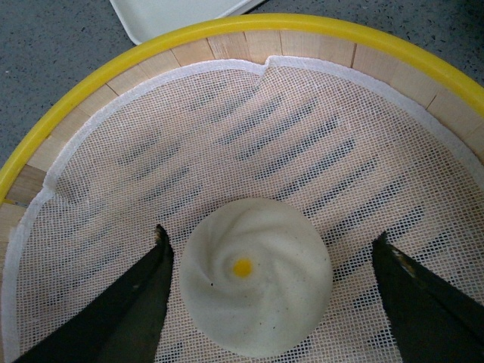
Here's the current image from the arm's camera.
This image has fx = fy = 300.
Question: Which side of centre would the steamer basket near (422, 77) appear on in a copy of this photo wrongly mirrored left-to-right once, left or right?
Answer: left

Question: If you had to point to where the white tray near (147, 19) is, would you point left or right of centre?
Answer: left

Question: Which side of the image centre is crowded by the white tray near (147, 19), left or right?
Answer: left

